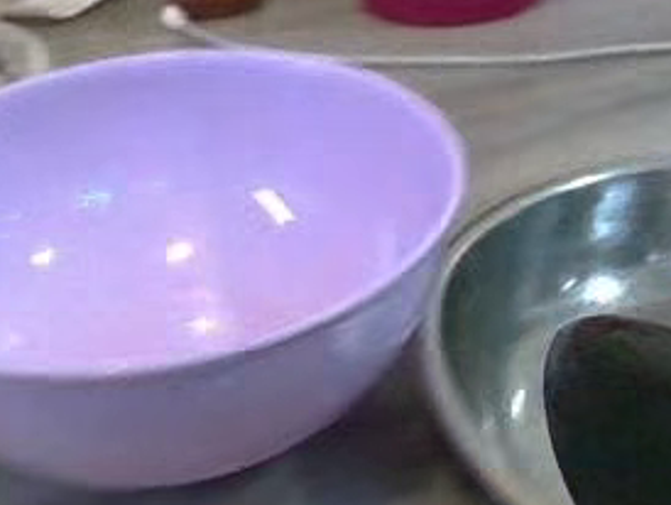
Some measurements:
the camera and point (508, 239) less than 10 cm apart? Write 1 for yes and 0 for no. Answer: 0
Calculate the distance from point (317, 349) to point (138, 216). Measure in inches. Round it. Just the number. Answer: 4
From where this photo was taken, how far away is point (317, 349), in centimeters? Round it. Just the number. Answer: 18
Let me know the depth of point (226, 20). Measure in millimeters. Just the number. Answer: 482
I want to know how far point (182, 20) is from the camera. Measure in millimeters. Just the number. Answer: 474
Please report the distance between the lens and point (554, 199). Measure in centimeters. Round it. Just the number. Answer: 26
